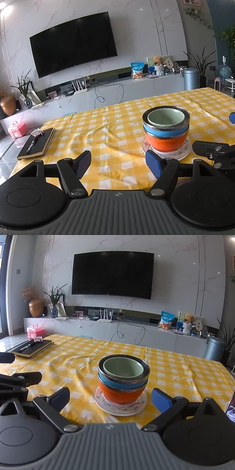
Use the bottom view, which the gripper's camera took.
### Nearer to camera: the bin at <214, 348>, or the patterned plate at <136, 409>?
The patterned plate.

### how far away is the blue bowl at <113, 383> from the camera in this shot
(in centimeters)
The depth is 28.7 centimeters.

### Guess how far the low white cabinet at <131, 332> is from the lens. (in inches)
Close to 70.5 inches.

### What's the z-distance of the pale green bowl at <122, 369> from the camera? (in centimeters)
It's about 35.3 centimeters away.

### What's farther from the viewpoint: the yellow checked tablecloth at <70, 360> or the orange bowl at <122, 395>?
The yellow checked tablecloth lies farther out.

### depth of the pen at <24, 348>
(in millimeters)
About 561 millimeters.

